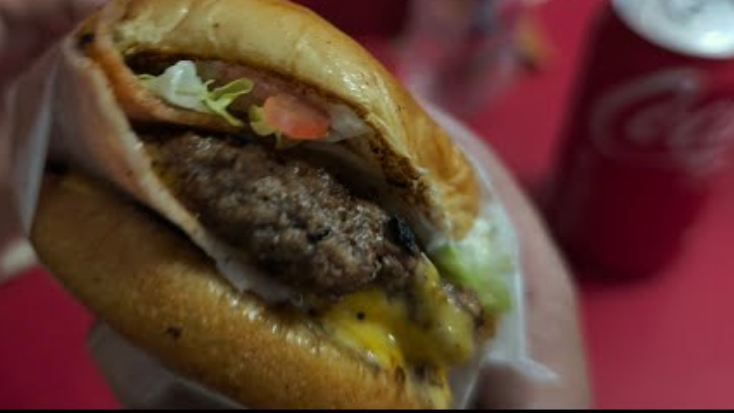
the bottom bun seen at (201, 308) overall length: 4 inches.
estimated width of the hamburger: 3 inches.
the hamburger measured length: 5 inches.
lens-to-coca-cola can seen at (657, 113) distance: 19 inches.
